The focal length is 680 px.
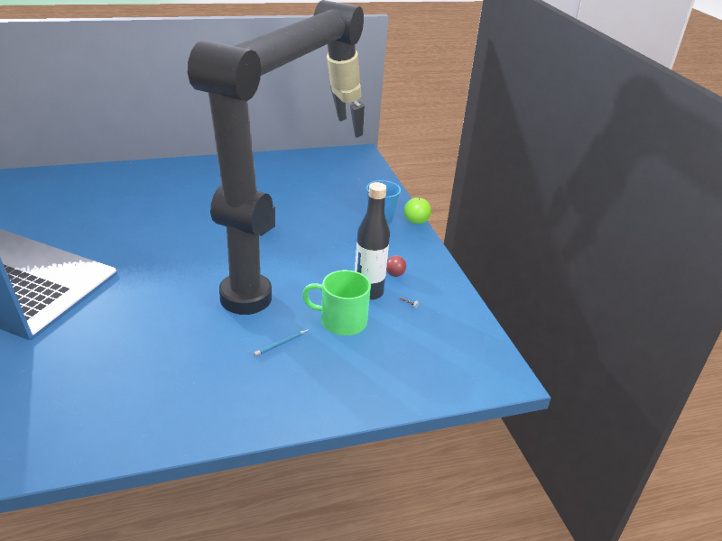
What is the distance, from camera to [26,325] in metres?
1.127

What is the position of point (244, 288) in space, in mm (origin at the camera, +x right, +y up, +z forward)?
(-212, -34, 1227)

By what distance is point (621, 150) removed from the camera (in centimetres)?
129.6

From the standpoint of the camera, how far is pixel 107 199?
5.063 feet

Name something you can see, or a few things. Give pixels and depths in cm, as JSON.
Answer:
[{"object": "bottle", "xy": [374, 242], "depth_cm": 122.5}, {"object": "mug", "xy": [342, 309], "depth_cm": 117.9}, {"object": "ball", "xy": [395, 266], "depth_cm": 134.2}, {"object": "pen", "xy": [279, 343], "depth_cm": 117.5}]

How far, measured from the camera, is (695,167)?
1121 millimetres

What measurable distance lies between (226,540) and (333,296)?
0.751 m

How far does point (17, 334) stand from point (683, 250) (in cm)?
115.3

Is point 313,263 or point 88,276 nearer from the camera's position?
point 88,276

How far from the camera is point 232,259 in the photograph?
3.928 feet

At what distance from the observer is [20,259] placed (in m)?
1.317

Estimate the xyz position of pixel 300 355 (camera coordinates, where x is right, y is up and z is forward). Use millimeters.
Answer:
(-103, -147, 1163)

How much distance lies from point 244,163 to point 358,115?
0.464m

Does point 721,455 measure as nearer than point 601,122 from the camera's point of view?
No

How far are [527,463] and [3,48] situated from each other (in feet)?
5.310

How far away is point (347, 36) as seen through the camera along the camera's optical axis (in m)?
1.328

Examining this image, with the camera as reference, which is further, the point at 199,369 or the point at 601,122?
the point at 601,122

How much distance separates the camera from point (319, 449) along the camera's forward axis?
102.8 centimetres
